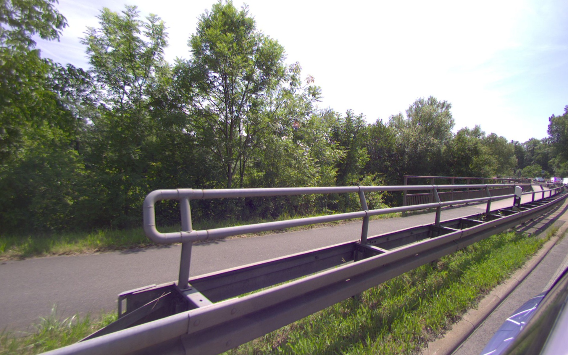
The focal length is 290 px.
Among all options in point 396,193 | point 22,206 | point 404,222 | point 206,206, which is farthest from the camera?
point 396,193

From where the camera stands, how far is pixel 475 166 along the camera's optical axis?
38.9m

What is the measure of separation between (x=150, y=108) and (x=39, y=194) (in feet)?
9.90

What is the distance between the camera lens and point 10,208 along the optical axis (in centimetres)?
593

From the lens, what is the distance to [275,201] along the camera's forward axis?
363 inches

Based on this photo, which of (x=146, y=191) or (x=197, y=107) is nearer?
(x=146, y=191)

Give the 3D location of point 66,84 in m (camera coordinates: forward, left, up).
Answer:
(6.24, 4.54, 1.83)

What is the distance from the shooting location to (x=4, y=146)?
19.9ft

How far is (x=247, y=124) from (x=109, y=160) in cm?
424

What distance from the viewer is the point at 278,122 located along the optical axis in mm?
7689

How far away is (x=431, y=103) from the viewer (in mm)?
42241

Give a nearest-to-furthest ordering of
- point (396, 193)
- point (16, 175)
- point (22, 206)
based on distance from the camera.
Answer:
point (16, 175)
point (22, 206)
point (396, 193)

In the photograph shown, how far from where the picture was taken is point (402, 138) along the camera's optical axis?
3888 centimetres

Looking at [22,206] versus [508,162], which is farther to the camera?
[508,162]

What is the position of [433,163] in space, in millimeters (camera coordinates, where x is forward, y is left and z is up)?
(36365, -18964, 1272)

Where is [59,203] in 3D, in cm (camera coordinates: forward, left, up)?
(619, 465, -60)

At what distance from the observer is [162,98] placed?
7028 mm

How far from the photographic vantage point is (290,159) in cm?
1057

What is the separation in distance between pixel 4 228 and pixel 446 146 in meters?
45.4

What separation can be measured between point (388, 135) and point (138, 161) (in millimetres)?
40634

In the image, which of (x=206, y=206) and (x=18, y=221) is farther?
(x=206, y=206)

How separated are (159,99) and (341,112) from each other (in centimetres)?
870

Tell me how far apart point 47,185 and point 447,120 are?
40610 millimetres
